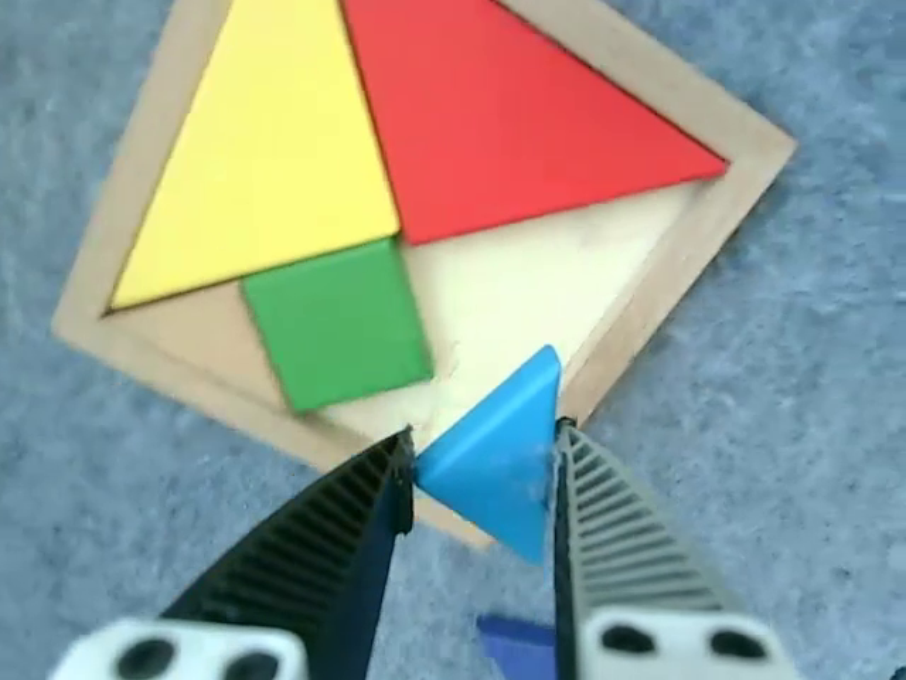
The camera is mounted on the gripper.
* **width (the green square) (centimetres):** 4
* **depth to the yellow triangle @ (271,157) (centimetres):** 13
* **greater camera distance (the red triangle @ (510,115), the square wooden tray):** square wooden tray
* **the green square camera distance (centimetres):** 14
